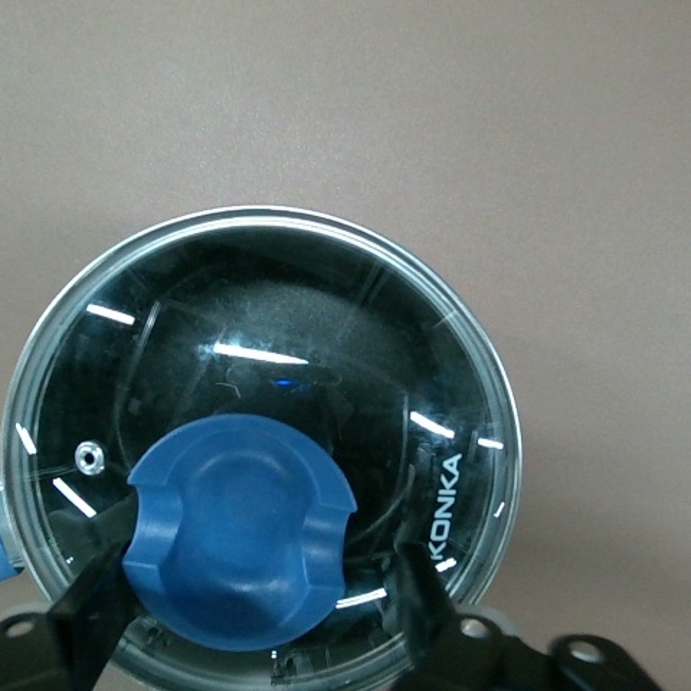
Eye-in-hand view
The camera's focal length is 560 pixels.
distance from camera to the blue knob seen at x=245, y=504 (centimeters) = 14
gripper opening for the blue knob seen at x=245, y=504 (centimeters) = 5
